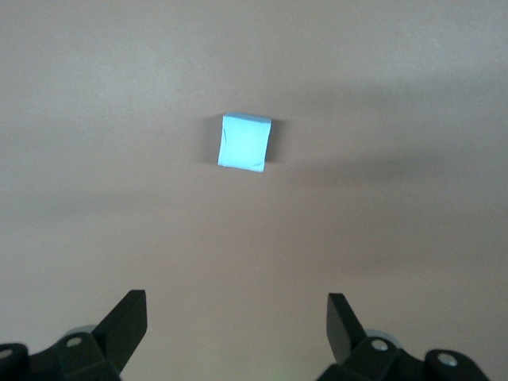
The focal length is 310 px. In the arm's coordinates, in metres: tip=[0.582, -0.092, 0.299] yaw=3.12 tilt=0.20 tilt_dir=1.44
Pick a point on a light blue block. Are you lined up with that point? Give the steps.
Light blue block: pixel (244, 143)
Going straight down, the gripper lands at: (253, 177)
Offset right in the image ~ -0.009 m
Offset up in the image ~ 0.058 m
Image right, in the arm's axes = (cos(yaw), sin(yaw)) = (cos(3.12), sin(3.12)) = (-1.000, 0.022)
Image up, in the arm's axes = (-sin(yaw), cos(yaw)) = (-0.022, -1.000)
Move = offset right * image right + offset up * image up = -0.009 * (-1.000, 0.022) + 0.058 * (-0.022, -1.000) = (0.008, -0.058) m
New position = tip + move = (0.582, -0.092) + (0.008, -0.058) = (0.590, -0.150) m
Distance to move = sqrt(0.008**2 + (-0.058)**2) = 0.059 m
Lined up (within 0.02 m)? 0.059 >= 0.02, so no
